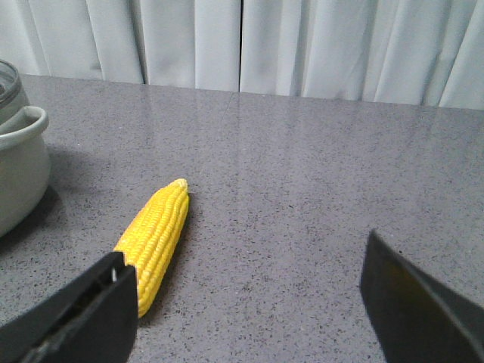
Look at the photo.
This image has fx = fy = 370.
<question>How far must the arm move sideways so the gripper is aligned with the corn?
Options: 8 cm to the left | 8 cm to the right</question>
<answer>8 cm to the left</answer>
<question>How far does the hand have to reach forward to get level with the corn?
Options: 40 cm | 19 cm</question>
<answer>19 cm</answer>
